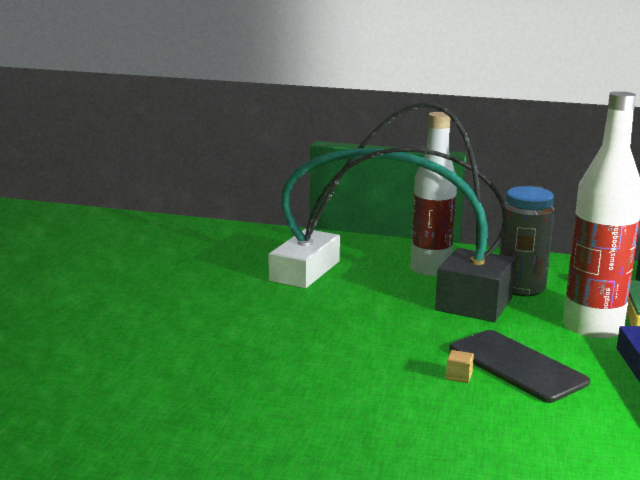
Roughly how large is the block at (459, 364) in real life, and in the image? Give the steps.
True span ~ 3.3 cm
Edges: (457, 381), (461, 352)
Span in the image = sqrt((461 - 457)**2 + (381 - 352)**2) = 29 px
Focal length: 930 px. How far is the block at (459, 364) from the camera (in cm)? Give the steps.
Depth = focal length * true span / span in the image = 930 * 3.3 / 29 = 105.8 cm
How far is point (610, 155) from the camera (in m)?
1.101
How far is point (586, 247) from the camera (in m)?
1.133
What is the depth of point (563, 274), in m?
1.354
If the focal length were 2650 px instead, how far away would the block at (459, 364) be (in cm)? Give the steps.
Depth = focal length * true span / span in the image = 2650 * 3.3 / 29 = 301.6 cm
